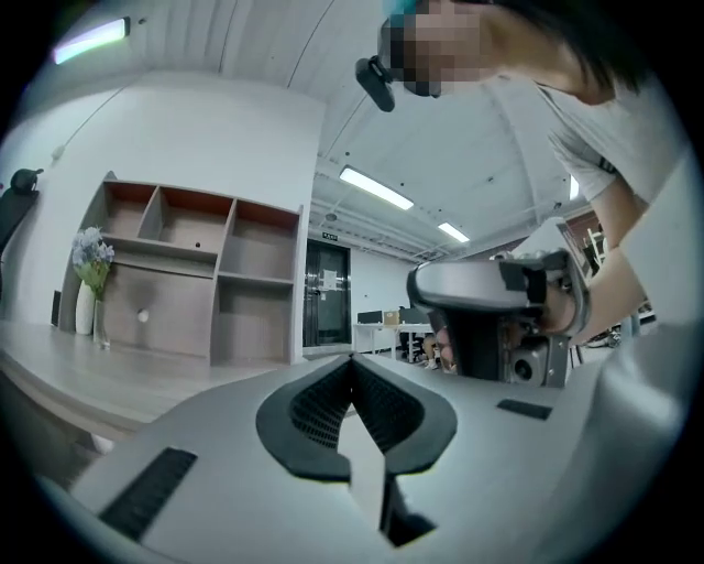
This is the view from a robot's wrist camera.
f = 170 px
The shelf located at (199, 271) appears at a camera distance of 0.46 m.
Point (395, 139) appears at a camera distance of 1.66 m.
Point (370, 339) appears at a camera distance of 3.87 m.
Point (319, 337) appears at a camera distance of 3.50 m.
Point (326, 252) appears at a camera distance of 4.04 m.
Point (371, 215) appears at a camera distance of 3.22 m.
